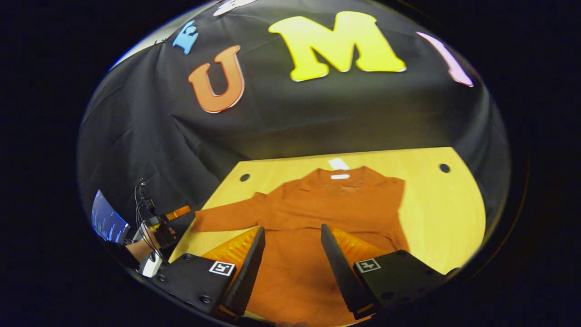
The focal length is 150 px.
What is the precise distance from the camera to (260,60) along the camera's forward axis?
364 millimetres

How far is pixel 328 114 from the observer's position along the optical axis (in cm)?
45.6

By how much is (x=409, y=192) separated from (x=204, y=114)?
88.8cm

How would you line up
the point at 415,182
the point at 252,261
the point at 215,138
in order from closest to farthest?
1. the point at 252,261
2. the point at 415,182
3. the point at 215,138

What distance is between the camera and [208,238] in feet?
1.34

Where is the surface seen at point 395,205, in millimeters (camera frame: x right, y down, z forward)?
(284, 117, 312)

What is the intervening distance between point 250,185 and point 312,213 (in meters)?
0.33

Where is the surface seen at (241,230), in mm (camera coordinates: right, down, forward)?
(-162, 230, 414)

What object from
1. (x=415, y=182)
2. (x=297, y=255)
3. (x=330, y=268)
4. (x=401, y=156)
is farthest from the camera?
(x=401, y=156)

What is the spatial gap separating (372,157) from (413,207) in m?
0.29

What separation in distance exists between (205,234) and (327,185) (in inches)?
19.55

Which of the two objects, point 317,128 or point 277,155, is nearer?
point 317,128

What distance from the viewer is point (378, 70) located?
0.929 feet

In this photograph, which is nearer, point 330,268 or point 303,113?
point 330,268

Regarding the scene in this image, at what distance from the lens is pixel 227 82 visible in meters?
0.44

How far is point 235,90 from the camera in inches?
18.14

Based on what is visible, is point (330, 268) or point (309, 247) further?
point (309, 247)

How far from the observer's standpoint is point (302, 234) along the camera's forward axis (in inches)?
13.67

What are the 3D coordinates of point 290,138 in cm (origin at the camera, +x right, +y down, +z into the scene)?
(-0.4, -13.2, 58.5)

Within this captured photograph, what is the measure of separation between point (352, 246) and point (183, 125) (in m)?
0.91

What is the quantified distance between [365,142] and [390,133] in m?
0.11

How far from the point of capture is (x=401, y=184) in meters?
0.35

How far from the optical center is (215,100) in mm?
500
